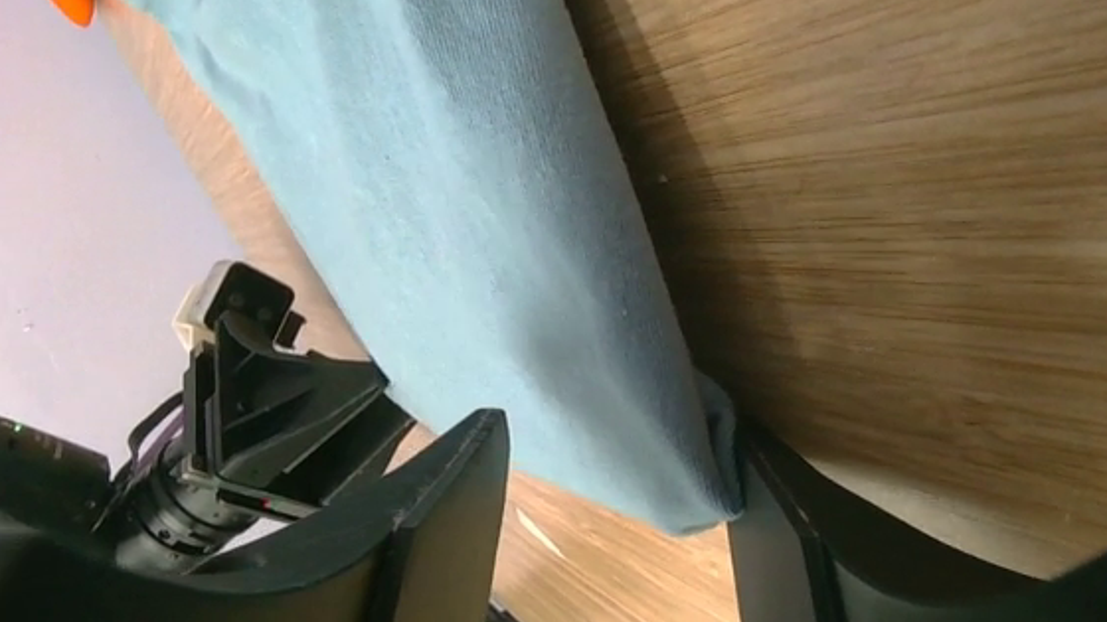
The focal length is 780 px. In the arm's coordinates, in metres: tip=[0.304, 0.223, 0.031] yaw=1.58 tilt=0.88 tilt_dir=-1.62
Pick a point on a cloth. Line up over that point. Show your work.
Cloth: at (366, 14)
Spot straight below the gripper: (611, 432)
Offset right in the picture: about -0.062 m
Offset up in the picture: about 0.061 m
Picture right, in the arm's axes = (cos(yaw), sin(yaw)) = (cos(1.58), sin(1.58)) = (-0.009, 1.000)
Picture up, in the arm's axes = (-sin(yaw), cos(yaw)) = (-1.000, -0.009)
Move = offset right * picture right + offset up * picture up = -0.062 * (-0.009, 1.000) + 0.061 * (-1.000, -0.009) = (-0.060, -0.063) m
Target = tip + move = (0.304, 0.223) + (-0.060, -0.063) = (0.244, 0.160) m
Length of the move = sqrt((-0.060)^2 + (-0.063)^2) = 0.087 m
Already lined up (within 0.02 m)? 0.087 >= 0.02, so no
